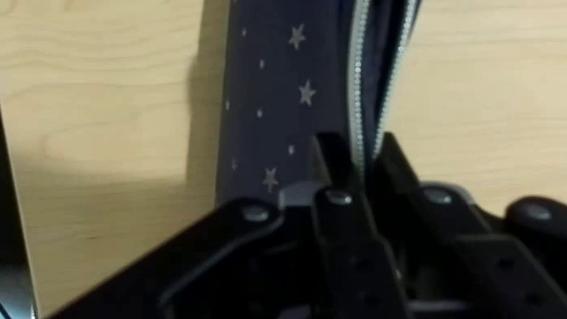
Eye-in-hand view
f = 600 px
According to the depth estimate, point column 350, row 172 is 15 centimeters from the camera.
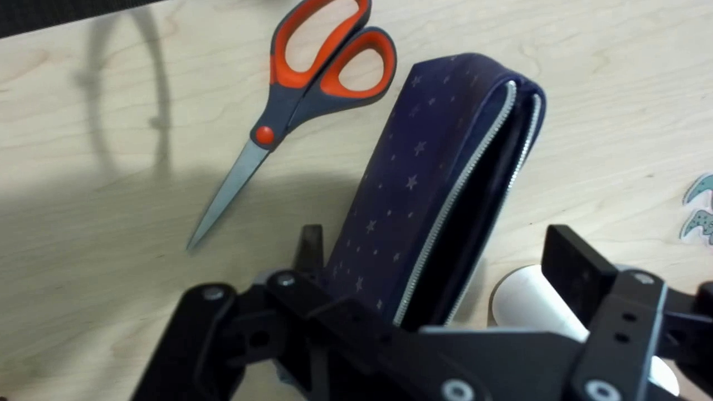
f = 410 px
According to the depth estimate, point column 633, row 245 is 32 centimeters from the camera.
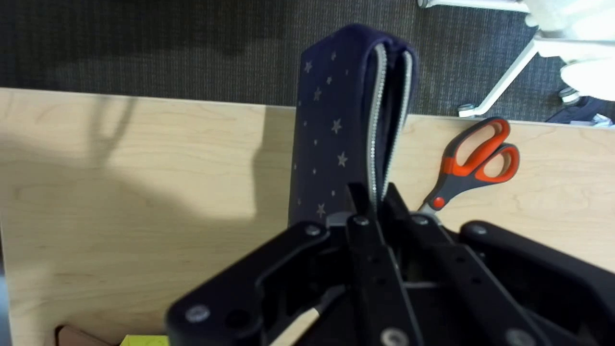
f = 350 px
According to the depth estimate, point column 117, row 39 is 102 centimeters from the camera.
